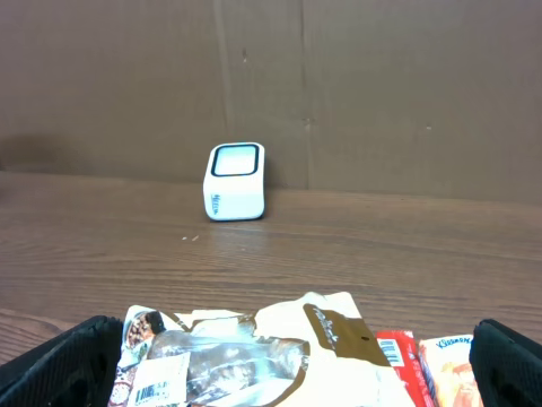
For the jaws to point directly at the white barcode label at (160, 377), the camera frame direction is down.
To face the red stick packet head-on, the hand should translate 8.6 centimeters to the right and 17.3 centimeters down.
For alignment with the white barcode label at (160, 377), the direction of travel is left.
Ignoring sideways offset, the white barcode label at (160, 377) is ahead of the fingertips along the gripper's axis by 11.2 centimeters.
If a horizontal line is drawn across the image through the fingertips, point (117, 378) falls below it.
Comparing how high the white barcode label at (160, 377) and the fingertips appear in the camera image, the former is lower.
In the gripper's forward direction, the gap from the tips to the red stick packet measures 16.8 centimeters.
